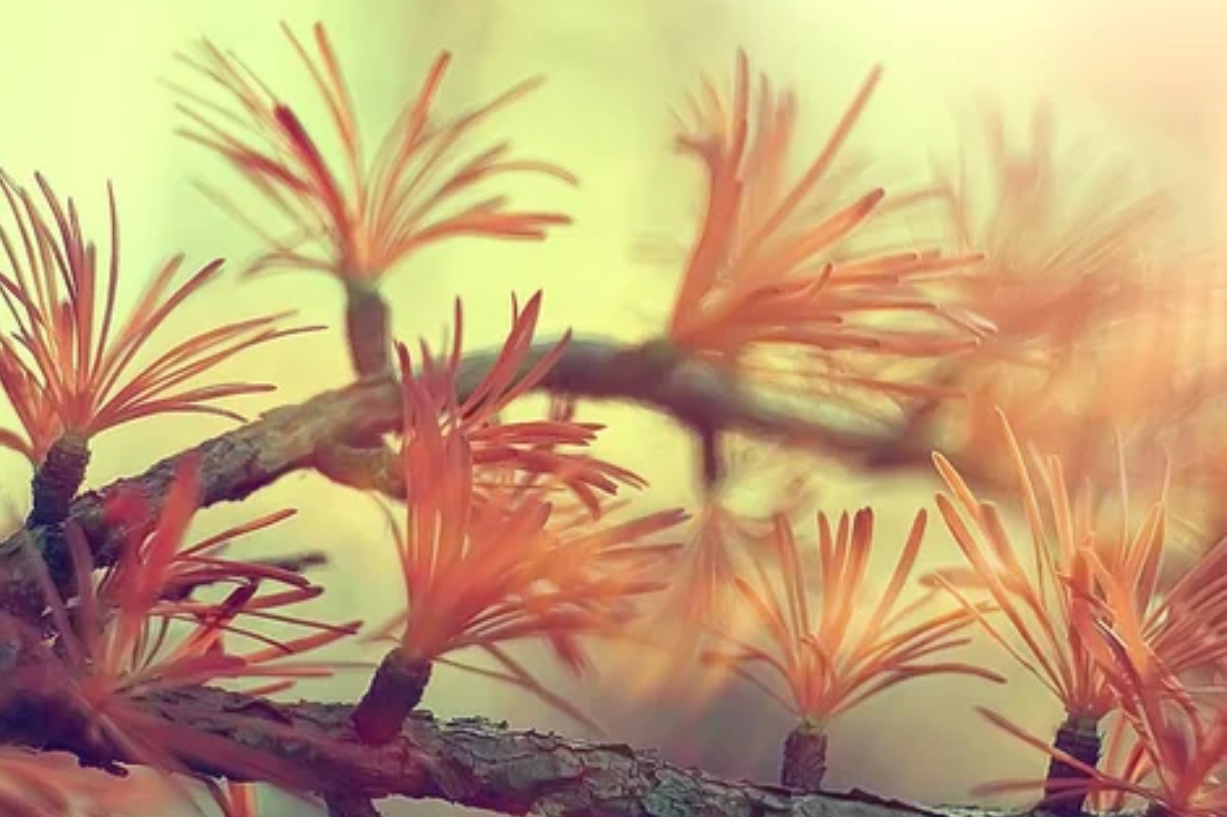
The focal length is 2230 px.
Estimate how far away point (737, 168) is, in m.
0.24
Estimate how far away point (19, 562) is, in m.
0.22
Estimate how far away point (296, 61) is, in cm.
23.9
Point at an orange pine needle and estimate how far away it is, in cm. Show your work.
Location: (356, 181)
Opposite edges: (178, 129), (565, 217)
Apparent size = sqrt((565 - 178)^2 + (217 - 129)^2) = 397 px
Real size ≈ 4.2 cm
Depth = focal length * real size / apparent size = 2230 * 4.2 / 397 = 23.6 cm
